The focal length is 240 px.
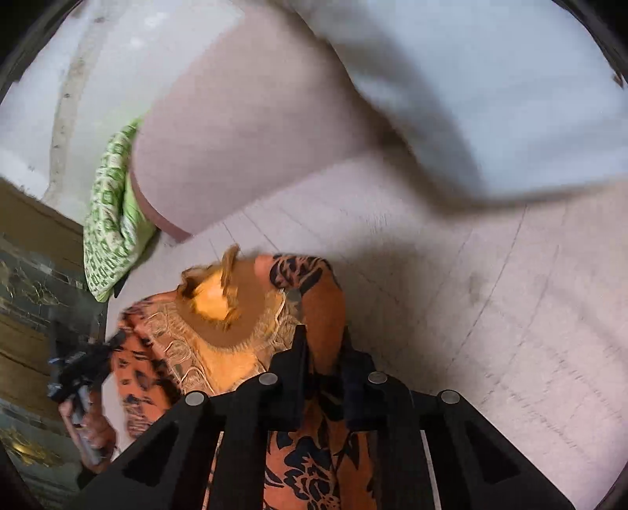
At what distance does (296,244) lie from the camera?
23.1 centimetres

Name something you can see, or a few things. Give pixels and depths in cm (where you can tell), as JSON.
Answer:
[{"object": "green patterned cushion", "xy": [114, 219], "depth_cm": 38.2}, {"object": "pale grey pillow", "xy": [490, 98]}, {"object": "pink bolster", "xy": [243, 137], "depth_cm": 24.3}, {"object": "gold embroidered neckline", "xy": [220, 314]}, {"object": "pale quilted bed", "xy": [490, 314], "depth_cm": 12.3}, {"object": "dark wooden cabinet", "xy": [28, 274]}]

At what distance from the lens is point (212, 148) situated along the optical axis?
0.259 meters

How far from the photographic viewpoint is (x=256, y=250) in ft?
0.853

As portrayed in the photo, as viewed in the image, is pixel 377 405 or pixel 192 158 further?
pixel 192 158

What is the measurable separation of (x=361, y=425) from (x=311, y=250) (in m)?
0.169

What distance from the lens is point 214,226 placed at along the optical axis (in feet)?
1.132

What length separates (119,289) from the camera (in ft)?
1.728

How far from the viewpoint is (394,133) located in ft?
0.725

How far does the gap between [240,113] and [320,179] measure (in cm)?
12.3

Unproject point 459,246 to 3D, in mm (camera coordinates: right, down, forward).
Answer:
(99, -17, 150)

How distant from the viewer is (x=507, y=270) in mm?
125

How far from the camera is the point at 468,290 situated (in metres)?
0.137

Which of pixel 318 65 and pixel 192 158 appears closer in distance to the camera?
pixel 318 65

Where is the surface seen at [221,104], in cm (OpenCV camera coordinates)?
(-11.2, -19.3, 21.7)

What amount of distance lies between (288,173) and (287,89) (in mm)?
104

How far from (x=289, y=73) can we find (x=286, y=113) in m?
0.046

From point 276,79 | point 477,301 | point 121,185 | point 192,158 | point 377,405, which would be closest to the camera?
point 377,405
